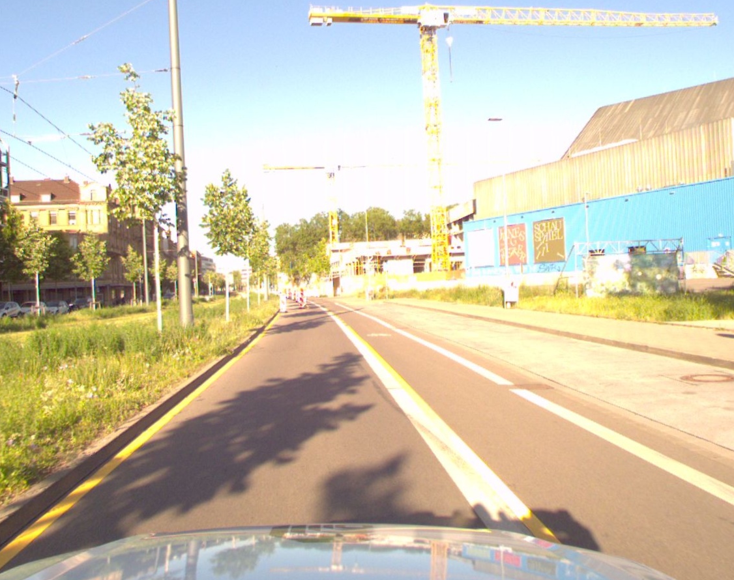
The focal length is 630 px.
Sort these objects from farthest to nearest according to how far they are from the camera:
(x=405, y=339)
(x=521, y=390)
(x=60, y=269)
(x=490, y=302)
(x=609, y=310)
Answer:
(x=60, y=269) > (x=490, y=302) > (x=609, y=310) > (x=405, y=339) > (x=521, y=390)

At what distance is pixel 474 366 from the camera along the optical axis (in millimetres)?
12064

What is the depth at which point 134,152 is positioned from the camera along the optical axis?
42.1 feet

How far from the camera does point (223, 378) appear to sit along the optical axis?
1065 cm

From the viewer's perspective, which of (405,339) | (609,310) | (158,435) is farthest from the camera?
(609,310)

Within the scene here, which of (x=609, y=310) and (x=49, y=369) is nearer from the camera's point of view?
(x=49, y=369)

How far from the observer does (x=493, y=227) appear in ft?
246

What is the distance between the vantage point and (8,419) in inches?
203

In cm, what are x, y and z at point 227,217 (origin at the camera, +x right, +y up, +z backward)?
(-559, 280, -2443)

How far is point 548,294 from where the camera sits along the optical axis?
3085cm

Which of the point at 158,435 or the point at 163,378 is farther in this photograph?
the point at 163,378

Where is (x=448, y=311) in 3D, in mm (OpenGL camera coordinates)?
(3768, -1028, -31307)

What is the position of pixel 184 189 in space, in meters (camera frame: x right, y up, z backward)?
(-4.35, 2.33, -14.46)

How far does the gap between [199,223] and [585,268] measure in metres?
17.2

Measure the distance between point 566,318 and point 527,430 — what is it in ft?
47.8

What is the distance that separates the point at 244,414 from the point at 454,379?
4104 millimetres

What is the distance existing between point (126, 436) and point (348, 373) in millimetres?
5509

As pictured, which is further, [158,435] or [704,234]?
[704,234]

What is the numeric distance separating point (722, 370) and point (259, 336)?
43.1 feet

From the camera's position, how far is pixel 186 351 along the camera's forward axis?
512 inches

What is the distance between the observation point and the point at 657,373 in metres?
10.5

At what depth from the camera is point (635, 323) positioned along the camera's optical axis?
57.3 feet

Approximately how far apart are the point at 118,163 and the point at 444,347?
872 centimetres
